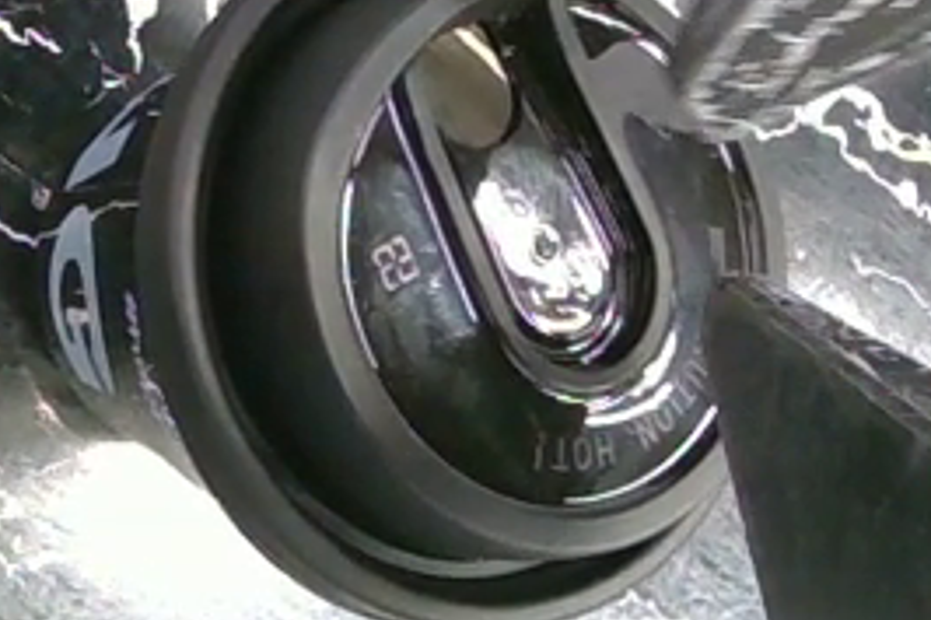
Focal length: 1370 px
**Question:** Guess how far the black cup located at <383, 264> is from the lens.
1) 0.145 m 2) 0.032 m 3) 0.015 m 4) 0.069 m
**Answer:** 1) 0.145 m

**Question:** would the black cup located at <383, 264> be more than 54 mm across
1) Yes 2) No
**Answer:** 1) Yes

